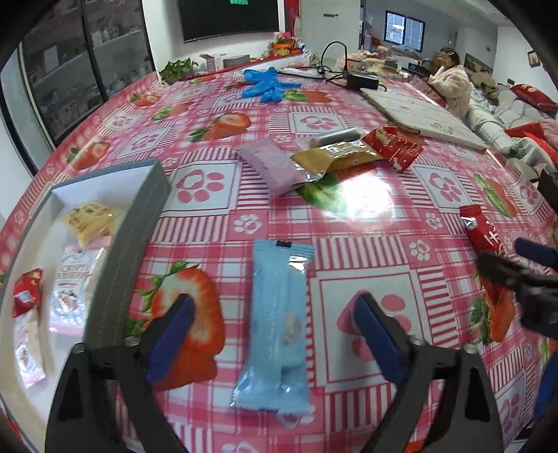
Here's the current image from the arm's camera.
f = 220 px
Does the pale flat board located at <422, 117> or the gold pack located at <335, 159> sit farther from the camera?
the pale flat board
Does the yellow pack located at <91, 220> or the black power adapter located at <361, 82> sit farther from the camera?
the black power adapter
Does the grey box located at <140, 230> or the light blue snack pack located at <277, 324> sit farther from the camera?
the grey box
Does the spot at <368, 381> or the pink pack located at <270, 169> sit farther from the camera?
the pink pack located at <270, 169>
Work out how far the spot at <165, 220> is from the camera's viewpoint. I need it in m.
about 0.157m
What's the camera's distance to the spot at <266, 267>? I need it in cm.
about 12.0cm
